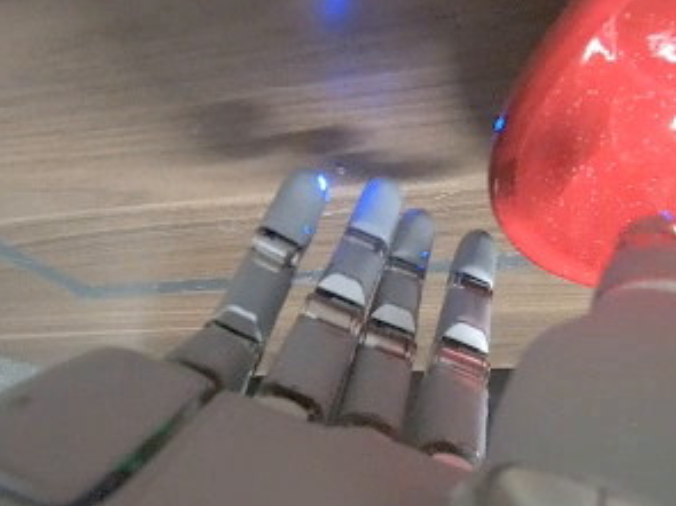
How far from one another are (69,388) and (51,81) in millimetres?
149

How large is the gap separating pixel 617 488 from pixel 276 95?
16.7cm

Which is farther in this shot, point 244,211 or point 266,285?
point 244,211

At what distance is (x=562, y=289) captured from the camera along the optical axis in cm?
31.4

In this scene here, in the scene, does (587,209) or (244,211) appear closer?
(587,209)

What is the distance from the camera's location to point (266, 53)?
172 mm

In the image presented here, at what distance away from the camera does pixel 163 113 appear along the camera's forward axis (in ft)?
0.66

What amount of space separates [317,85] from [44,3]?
0.08 metres

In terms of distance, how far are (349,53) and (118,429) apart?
0.13m

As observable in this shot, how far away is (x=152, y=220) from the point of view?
0.905 feet

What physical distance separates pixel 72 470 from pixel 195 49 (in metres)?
0.14

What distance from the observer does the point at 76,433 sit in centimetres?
6.8

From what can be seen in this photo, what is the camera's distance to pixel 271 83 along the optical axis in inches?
7.19

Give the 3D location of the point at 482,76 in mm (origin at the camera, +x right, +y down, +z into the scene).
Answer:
(48, -53, 169)

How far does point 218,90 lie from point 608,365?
16.5 cm

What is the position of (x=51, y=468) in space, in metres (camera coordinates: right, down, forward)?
(-0.033, 0.024, 0.063)

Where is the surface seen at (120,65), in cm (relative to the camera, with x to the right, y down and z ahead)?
(-6.8, -5.5, 18.4)

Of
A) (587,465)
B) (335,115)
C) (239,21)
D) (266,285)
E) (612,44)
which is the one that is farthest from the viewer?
(335,115)

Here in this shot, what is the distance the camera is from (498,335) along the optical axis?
0.41 meters

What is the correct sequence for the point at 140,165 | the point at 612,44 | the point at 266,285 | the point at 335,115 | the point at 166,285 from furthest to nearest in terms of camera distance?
the point at 166,285 > the point at 140,165 > the point at 335,115 > the point at 612,44 > the point at 266,285

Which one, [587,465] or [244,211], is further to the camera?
[244,211]

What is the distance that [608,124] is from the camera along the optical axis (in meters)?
0.15

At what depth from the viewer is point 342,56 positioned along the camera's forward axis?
0.556 feet
